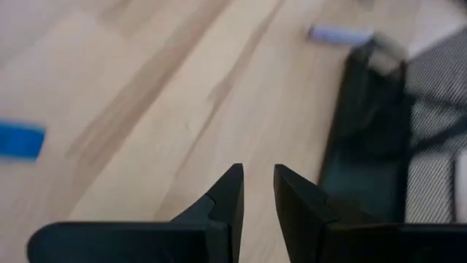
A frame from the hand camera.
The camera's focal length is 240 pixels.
What is the projected distance from the fingertips to the blue marker at [22, 135] along the approach direction? A rough figure will do. Write numbers in words.
Answer:
five centimetres
Relative to my fingertips, how far to the side is the blue marker at [22, 135]? A rough figure will do. Write numbers in words.
Answer:
left sixteen centimetres
